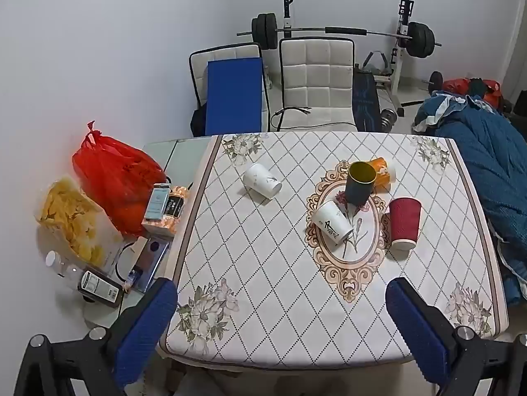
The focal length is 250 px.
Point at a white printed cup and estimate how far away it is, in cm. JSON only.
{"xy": [332, 222], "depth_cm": 56.3}
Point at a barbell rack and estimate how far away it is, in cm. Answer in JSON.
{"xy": [404, 37], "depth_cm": 156.5}
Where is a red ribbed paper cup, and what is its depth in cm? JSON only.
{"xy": [404, 224], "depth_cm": 53.4}
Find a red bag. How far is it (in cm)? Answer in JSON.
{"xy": [115, 172], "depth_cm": 56.7}
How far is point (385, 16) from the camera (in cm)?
165.2
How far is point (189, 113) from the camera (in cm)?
126.6
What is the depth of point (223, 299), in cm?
53.8
